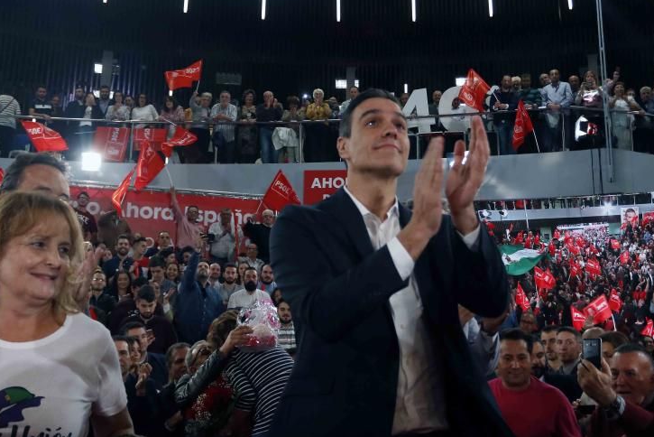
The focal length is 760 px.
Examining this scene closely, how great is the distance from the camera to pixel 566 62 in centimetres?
1732

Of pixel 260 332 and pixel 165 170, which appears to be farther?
pixel 165 170

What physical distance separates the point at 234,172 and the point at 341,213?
33.8 feet

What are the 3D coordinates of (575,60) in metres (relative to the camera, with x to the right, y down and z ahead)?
(5.74, -3.66, 17.27)

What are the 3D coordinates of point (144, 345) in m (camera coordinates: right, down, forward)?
(-1.20, 0.84, 5.08)

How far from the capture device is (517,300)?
27.5 feet

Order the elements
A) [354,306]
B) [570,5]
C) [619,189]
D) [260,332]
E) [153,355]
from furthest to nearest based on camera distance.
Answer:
[570,5]
[619,189]
[153,355]
[260,332]
[354,306]

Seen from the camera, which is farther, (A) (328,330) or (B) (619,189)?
(B) (619,189)

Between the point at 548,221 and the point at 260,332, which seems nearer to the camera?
the point at 260,332

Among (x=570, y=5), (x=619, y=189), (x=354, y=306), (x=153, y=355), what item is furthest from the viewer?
(x=570, y=5)

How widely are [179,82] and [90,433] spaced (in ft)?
35.5

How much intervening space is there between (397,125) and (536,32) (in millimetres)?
16977

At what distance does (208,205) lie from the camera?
10.2 metres

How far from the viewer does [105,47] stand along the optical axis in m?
17.4

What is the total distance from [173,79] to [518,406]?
988 centimetres

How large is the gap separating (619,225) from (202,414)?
21.4ft

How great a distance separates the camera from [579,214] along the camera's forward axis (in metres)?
9.21

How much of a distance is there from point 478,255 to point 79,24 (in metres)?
17.2

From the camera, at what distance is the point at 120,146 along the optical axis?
38.3ft

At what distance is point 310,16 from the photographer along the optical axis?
18023mm

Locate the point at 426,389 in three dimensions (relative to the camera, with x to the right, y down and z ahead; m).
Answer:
(0.21, 0.36, 1.61)

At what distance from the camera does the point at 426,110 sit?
11.5 meters

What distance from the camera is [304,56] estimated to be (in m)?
18.3
